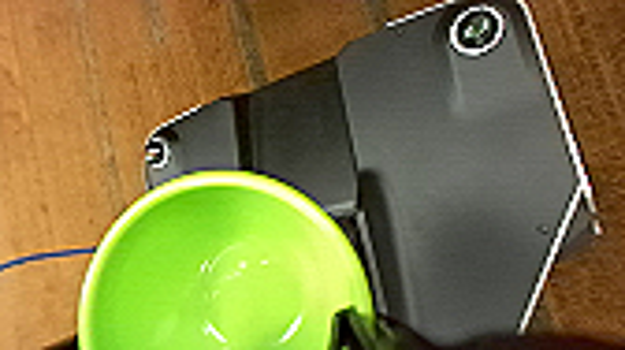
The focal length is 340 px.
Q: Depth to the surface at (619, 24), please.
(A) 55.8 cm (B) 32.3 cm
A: A
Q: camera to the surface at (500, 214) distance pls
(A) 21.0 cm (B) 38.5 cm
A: B
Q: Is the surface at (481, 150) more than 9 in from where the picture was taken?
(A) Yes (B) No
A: A
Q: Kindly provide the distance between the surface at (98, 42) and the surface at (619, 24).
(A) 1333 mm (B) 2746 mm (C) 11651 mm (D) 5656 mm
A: A
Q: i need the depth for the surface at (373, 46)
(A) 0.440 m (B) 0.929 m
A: A
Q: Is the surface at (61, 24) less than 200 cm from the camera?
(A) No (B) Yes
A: B
